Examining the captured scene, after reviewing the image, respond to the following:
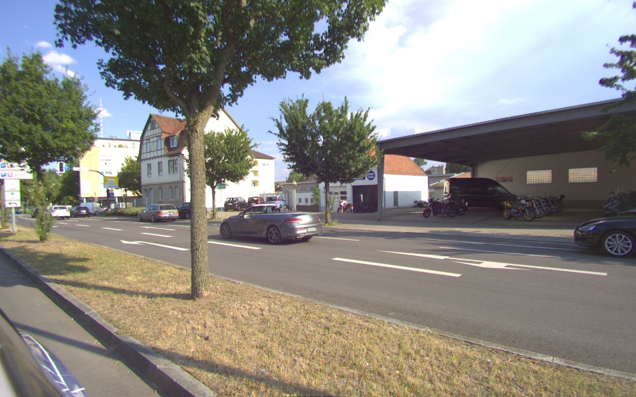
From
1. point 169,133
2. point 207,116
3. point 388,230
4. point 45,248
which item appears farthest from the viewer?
point 169,133

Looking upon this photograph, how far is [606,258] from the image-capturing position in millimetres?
7765

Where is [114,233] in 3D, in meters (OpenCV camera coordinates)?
(-10.57, 1.84, 17.60)

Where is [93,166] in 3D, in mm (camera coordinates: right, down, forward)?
(-43815, -6032, 65977)

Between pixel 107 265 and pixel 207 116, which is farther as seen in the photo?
pixel 107 265

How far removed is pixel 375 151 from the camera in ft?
66.6

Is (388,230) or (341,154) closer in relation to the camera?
(388,230)

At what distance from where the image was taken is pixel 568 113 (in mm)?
14485

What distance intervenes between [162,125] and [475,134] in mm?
35038

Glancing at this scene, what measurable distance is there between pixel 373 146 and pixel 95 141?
509 inches

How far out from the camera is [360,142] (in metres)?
17.1

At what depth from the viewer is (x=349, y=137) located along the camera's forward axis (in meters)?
17.0

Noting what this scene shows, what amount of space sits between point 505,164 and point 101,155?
70669 mm

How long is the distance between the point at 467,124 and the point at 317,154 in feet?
26.9

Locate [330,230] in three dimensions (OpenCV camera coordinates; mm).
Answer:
(599, 1066, 11100)

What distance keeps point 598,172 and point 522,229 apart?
21210mm

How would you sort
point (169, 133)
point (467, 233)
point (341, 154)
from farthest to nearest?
point (169, 133) → point (341, 154) → point (467, 233)

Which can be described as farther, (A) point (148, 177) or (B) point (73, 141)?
(A) point (148, 177)

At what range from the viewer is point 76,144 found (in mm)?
11256

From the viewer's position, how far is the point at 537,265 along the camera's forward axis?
280 inches

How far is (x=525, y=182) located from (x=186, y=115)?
35.9 m

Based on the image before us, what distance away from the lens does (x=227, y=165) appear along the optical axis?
82.0ft

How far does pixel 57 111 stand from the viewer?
421 inches
